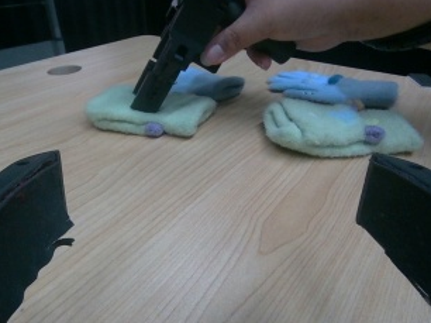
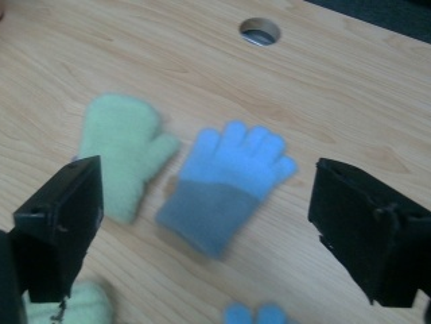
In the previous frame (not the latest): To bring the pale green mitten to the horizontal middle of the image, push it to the left.
